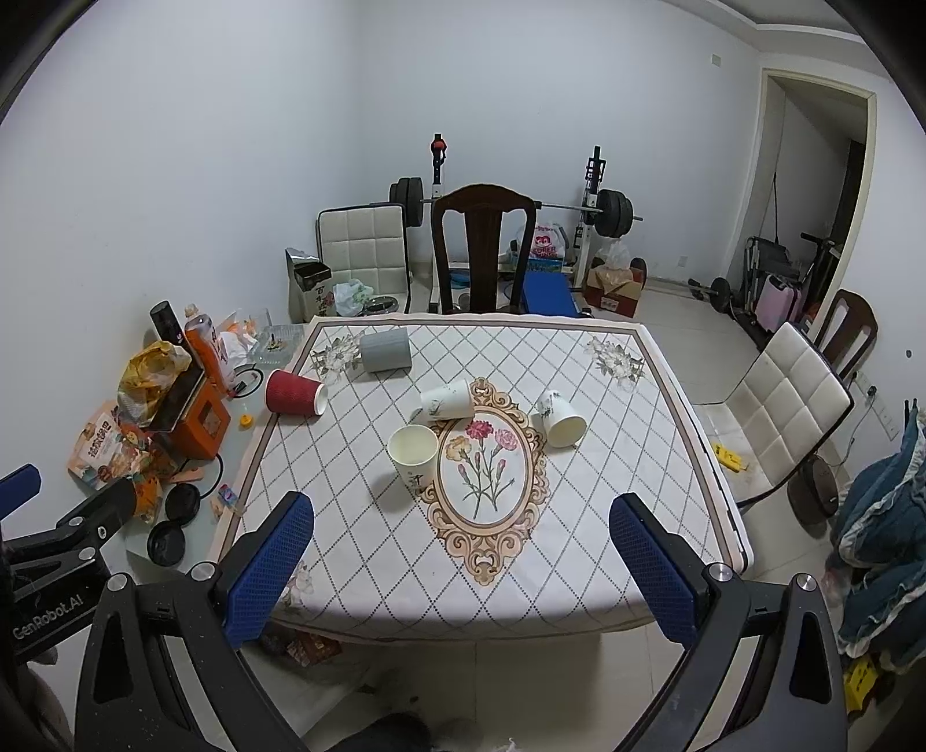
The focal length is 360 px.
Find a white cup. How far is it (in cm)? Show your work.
Location: (564, 427)
Endpoints: (554, 390), (571, 445)
Span in the image = √((571 − 554)² + (445 − 390)²) = 58 px
Real span ≈ 10.4 cm
Depth = focal length × real span / span in the image = 360 × 10.4 / 58 = 64.6 cm
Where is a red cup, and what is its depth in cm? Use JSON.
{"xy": [294, 395], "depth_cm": 62.8}
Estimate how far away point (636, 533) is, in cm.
9.6
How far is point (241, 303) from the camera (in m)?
0.94
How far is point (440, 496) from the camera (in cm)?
55.8
